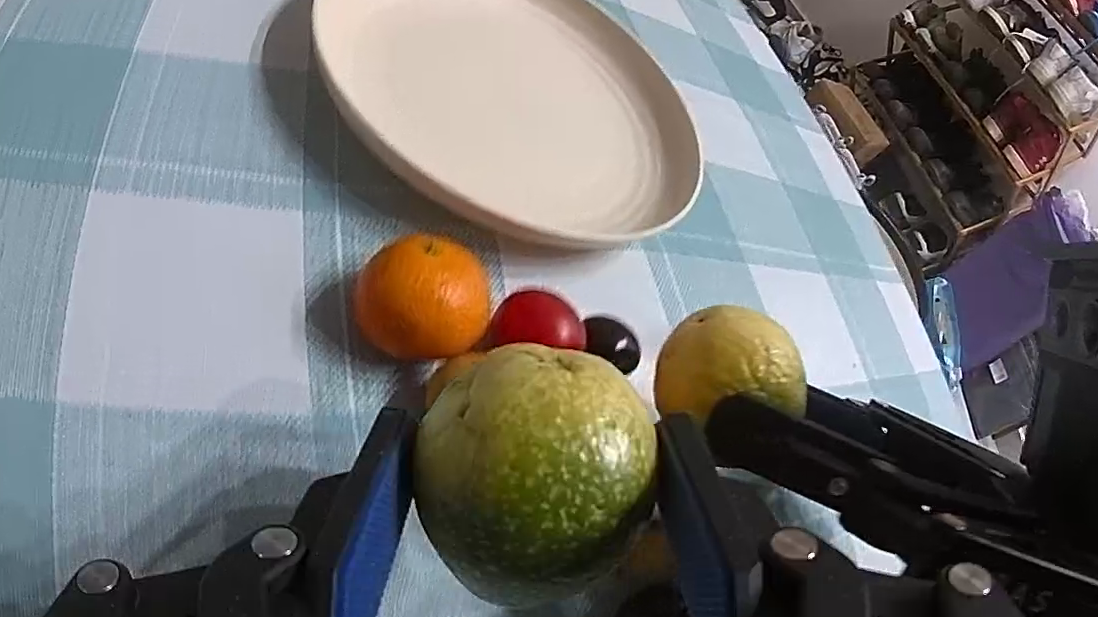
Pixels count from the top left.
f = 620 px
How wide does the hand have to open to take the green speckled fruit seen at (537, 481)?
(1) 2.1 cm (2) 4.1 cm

2

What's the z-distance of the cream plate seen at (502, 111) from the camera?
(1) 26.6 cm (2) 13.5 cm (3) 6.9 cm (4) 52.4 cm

1

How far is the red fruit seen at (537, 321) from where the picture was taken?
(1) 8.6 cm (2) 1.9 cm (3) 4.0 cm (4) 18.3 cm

4

